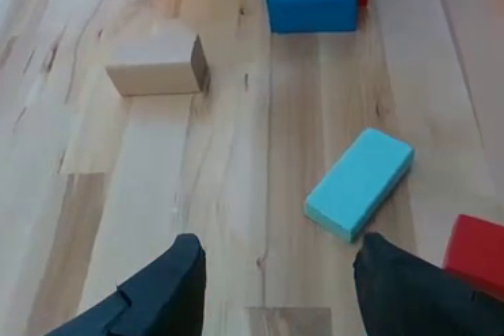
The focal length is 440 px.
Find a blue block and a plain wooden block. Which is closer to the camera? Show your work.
Blue block: pixel (344, 201), depth: about 22.2 cm
Plain wooden block: pixel (157, 65), depth: about 28.4 cm
Compare the depths: 22.2 < 28.4
Closer: blue block
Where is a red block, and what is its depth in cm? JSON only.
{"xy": [503, 259], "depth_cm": 19.3}
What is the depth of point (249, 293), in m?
0.220
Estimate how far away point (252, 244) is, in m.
0.234
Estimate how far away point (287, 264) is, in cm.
22.4
